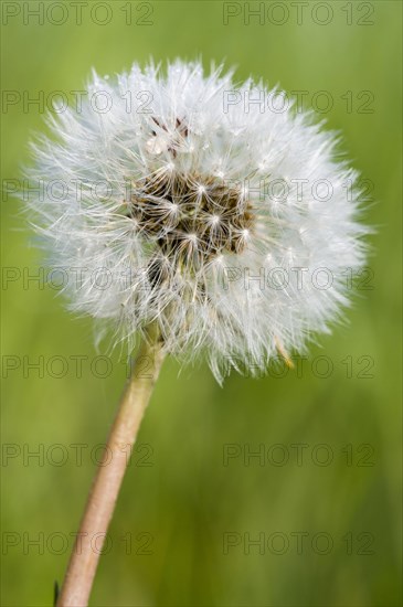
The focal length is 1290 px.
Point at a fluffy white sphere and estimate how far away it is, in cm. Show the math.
Pixel: (199, 213)
Edge pixels: (50, 124), (345, 296)
Size in the image = √((345 − 50)² + (296 − 124)²) = 341 px
Actual size ≈ 4.4 cm
Depth = focal length × actual size / size in the image = 1290 × 4.4 / 341 = 16.6 cm
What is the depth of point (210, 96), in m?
0.169
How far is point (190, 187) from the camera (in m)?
0.162
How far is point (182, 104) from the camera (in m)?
0.167
